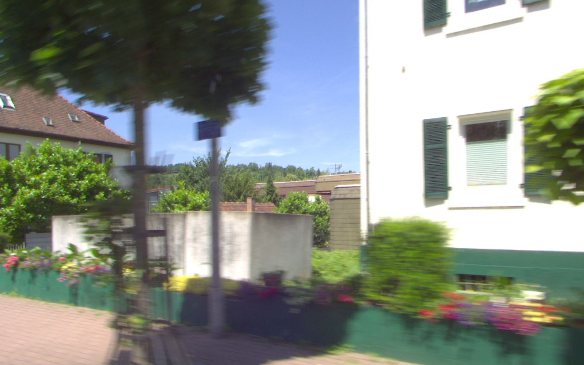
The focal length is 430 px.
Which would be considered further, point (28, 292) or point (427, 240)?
point (28, 292)

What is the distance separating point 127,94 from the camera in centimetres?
323

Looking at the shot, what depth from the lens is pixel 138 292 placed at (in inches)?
227

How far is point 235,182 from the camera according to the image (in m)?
45.8

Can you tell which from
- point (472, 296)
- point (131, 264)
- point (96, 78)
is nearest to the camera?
point (96, 78)

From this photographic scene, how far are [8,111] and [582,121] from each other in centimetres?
2781

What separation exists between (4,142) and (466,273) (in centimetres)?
2488

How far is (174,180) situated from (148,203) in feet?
160

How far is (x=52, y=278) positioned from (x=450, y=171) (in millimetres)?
7364

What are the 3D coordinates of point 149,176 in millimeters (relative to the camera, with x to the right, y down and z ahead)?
(-1038, -40, 3154)

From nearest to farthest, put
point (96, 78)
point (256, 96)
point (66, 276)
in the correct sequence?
point (96, 78), point (256, 96), point (66, 276)

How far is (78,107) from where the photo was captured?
3728mm

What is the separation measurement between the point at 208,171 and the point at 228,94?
1790 inches

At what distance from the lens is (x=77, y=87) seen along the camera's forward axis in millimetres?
2748

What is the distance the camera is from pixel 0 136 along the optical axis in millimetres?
23474

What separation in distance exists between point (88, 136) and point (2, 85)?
89.4ft

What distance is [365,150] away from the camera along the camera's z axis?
31.0 ft

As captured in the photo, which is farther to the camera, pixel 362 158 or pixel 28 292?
pixel 362 158

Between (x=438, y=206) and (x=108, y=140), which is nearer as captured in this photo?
(x=438, y=206)

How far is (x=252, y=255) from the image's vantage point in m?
8.22

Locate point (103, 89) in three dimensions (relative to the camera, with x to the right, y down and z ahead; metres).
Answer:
(-1.19, -0.56, 2.77)

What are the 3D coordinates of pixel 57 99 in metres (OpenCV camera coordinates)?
(-1.51, -0.51, 2.83)

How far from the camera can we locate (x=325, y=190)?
52624mm
